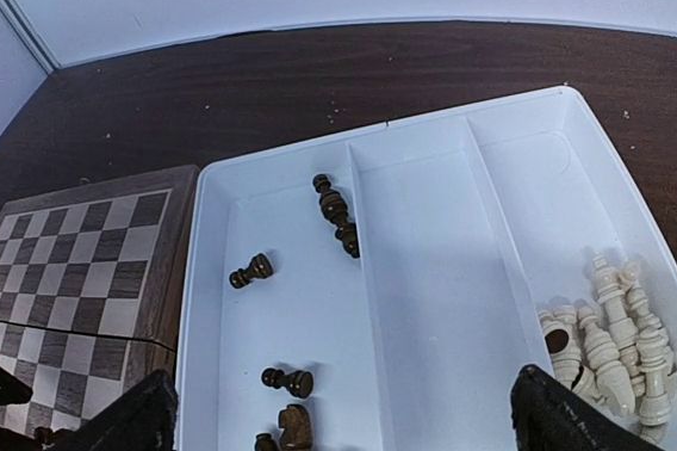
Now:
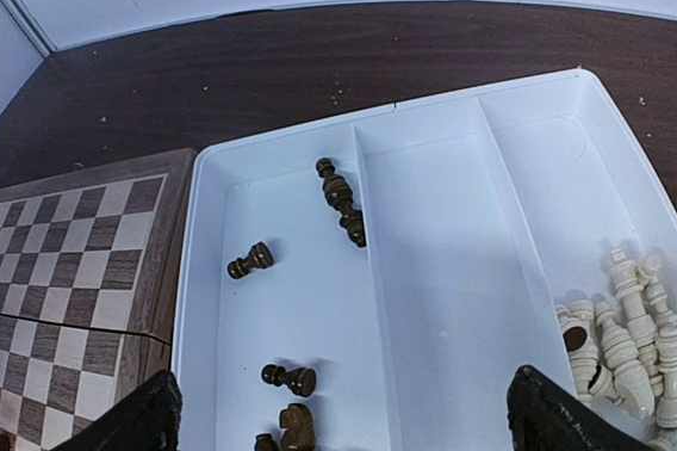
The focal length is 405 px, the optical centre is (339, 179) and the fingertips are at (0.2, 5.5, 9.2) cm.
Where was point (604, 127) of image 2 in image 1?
[588, 140]
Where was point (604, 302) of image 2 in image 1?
[587, 307]
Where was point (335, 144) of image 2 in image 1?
[331, 161]
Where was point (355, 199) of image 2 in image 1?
[350, 213]
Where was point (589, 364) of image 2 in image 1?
[572, 365]
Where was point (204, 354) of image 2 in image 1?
[207, 359]
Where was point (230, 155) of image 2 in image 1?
[232, 172]
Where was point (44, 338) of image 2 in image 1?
[52, 345]
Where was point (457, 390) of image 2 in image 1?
[447, 392]
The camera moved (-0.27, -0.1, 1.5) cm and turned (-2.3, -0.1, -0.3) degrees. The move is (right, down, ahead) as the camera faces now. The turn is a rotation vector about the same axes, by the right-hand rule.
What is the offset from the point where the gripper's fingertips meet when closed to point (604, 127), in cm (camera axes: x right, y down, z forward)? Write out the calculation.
Same point in image 1: (588, 140)
Lens distortion: too large to triangulate
Depth ~ 21.4 cm
Right of the camera ~ 16.6 cm
Down from the camera ~ -3.3 cm
From the fingertips = (right, down, depth) - fingertips = (16.6, -3.3, 21.4) - (0.2, 5.5, 9.2) = (16.4, -8.8, 12.2) cm
Between the fingers? no
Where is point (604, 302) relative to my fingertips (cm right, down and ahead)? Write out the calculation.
Same point in image 1: (587, 307)
Lens distortion: too large to triangulate
Depth ~ 17.0 cm
Right of the camera ~ 13.6 cm
Down from the camera ~ 6.3 cm
From the fingertips = (right, down, depth) - fingertips = (13.6, 6.3, 17.0) - (0.2, 5.5, 9.2) = (13.4, 0.8, 7.8) cm
Between the fingers? no
